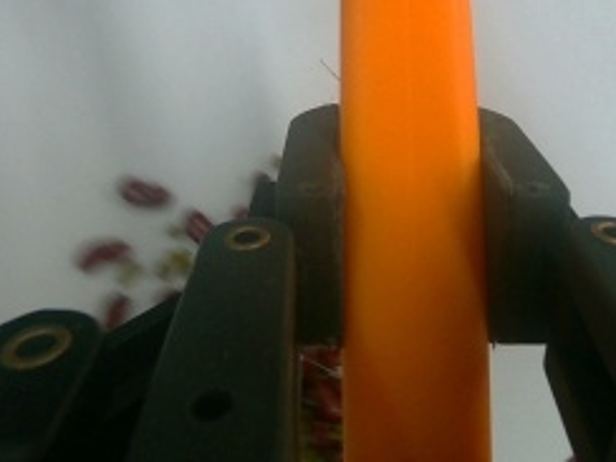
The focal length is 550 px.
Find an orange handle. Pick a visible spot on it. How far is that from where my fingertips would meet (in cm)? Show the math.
Where the fingertips would meet: pixel (401, 190), depth ≈ 11.2 cm
Orange handle: pixel (415, 339), depth ≈ 7.1 cm
Ahead = object depth - fingertip depth = 7.1 - 11.2 = -4.1 cm
Right of the fingertips ≈ -0.1 cm
Down from the fingertips ≈ 1.7 cm
Total distance = sqrt(ahead^2 + right^2 + down^2) = sqrt((-4.1)^2 + (-0.1)^2 + 1.7^2) = 4.4 cm
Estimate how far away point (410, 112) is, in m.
0.072
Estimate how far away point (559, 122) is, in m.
0.268
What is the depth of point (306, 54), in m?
0.228
